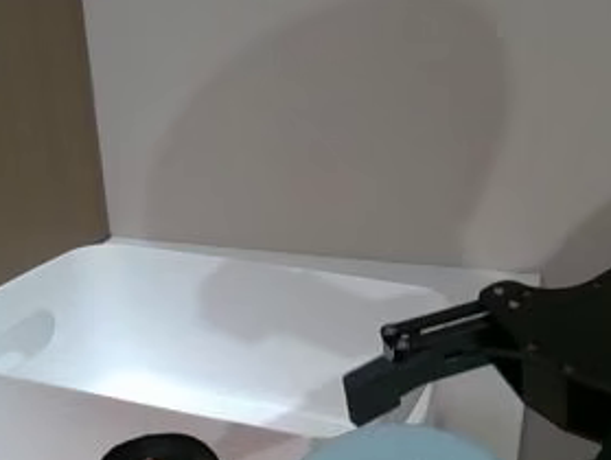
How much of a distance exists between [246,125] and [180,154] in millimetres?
84

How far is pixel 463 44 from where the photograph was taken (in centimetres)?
83.2

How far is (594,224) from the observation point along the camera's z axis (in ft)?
2.794

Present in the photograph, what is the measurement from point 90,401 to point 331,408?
236 mm

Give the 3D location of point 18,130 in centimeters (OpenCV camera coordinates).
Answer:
(-27.1, -9.4, 84.2)

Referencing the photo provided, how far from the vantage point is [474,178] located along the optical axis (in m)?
0.869

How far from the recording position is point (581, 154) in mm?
834

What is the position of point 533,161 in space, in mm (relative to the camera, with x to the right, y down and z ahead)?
(226, -68, 848)

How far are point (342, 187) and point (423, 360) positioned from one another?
2.059ft

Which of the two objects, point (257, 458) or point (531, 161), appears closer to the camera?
point (257, 458)

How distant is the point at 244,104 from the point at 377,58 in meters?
0.150

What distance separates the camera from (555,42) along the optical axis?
0.808 metres

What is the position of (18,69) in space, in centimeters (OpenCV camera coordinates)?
(-26.8, -15.0, 83.6)

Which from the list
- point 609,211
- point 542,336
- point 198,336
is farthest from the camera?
point 609,211

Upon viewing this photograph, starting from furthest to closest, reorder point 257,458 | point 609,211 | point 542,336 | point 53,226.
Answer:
point 53,226
point 609,211
point 257,458
point 542,336

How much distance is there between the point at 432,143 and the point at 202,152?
0.249 metres

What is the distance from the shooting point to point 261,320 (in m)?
0.647

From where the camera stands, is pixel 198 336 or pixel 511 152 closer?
pixel 198 336

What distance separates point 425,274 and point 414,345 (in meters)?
0.610

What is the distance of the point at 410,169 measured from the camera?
0.885m

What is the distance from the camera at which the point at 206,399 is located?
2.178 ft

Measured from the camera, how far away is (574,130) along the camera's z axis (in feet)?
2.716

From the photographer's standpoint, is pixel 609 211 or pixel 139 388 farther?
pixel 609 211
